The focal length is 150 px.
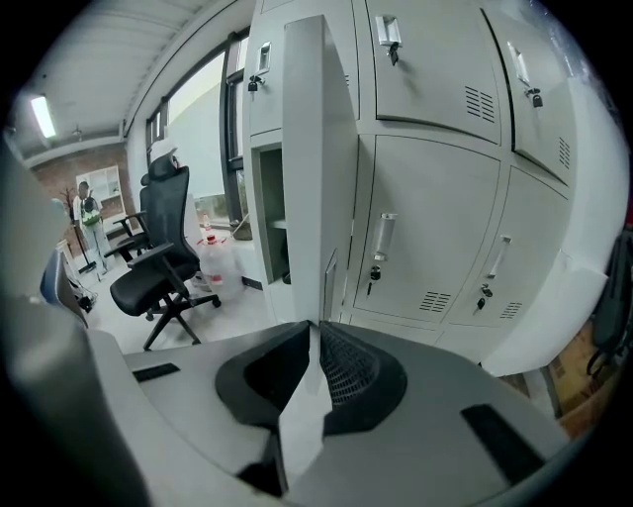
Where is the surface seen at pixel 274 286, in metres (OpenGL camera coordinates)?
(-0.148, -0.124, -0.499)

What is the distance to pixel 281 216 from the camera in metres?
0.473

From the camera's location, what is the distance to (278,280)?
522 millimetres

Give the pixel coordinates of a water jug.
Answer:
(214, 263)

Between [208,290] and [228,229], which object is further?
[228,229]

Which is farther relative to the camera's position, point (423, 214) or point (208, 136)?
point (208, 136)

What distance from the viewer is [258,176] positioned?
36.0 centimetres

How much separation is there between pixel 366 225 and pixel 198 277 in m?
1.382

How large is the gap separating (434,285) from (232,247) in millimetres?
1271

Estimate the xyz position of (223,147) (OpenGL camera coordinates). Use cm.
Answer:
(-86.4, 95.2, -107.4)

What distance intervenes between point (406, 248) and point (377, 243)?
0.208ft

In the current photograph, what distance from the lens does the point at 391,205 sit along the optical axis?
0.271 m

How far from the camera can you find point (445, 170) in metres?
0.205

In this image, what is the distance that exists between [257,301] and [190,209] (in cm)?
95.4

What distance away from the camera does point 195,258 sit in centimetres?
78.5

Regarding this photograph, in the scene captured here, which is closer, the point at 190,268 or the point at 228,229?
the point at 190,268

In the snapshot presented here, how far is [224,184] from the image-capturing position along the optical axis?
125.4 cm

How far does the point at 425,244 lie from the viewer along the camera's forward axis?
274 millimetres
